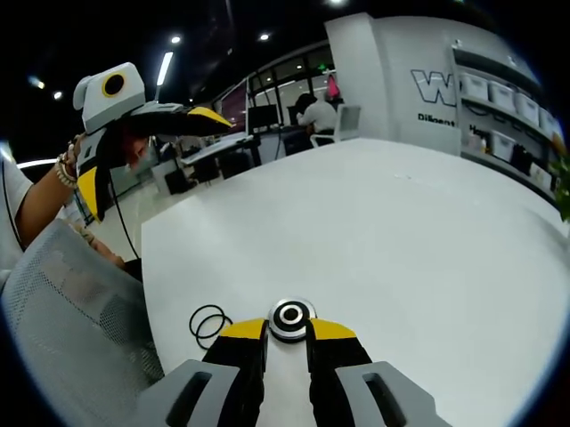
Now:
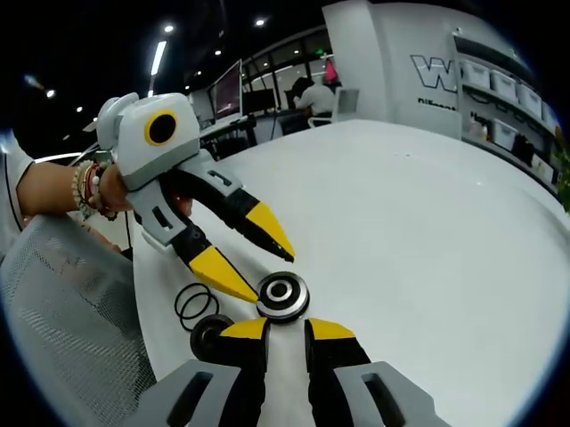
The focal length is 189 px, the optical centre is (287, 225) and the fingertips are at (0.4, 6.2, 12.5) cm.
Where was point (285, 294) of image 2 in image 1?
[296, 318]
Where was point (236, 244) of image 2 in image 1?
[245, 264]
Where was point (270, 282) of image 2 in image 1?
[282, 306]
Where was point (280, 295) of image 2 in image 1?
[292, 319]
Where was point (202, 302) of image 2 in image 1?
[217, 323]
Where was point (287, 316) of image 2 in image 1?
[297, 337]
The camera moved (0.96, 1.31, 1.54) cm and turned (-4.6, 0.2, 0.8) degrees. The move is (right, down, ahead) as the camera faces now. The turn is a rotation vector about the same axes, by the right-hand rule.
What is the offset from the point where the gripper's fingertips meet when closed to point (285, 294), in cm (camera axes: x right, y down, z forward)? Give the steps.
Same point in image 1: (296, 318)
Lens distortion: too large to triangulate
Depth by eye ≈ 13.1 cm
Right of the camera ≈ -0.2 cm
Down from the camera ≈ 5.0 cm
Offset = (right, down, depth) − fingertips = (-0.2, 5.0, 13.1) − (0.4, 6.2, 12.5) = (-0.6, -1.2, 0.6) cm
Between the fingers? maybe
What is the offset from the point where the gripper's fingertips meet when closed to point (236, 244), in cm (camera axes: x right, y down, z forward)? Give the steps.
Same point in image 1: (245, 264)
Lens distortion: too large to triangulate
Depth by eye ≈ 21.9 cm
Right of the camera ≈ -6.1 cm
Down from the camera ≈ 2.2 cm
Offset = (right, down, depth) − fingertips = (-6.1, 2.2, 21.9) − (0.4, 6.2, 12.5) = (-6.5, -4.0, 9.4) cm
Between the fingers? no
